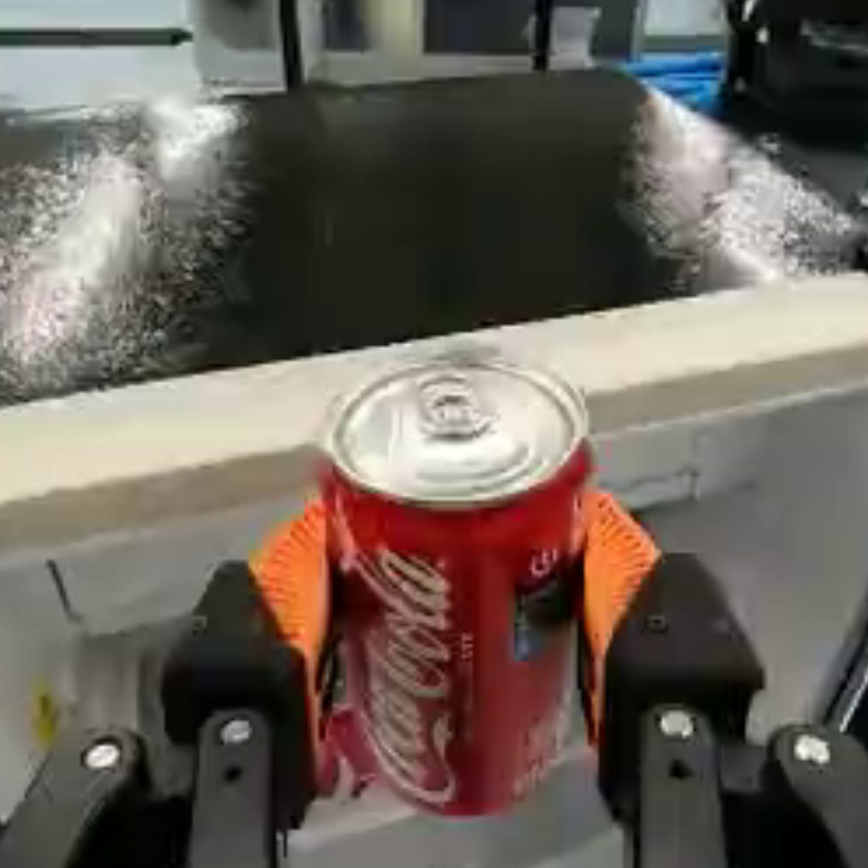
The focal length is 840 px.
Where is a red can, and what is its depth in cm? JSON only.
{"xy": [456, 638], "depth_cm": 16.8}
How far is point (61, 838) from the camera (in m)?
0.110
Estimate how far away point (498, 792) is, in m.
0.194
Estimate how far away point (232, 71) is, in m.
3.321
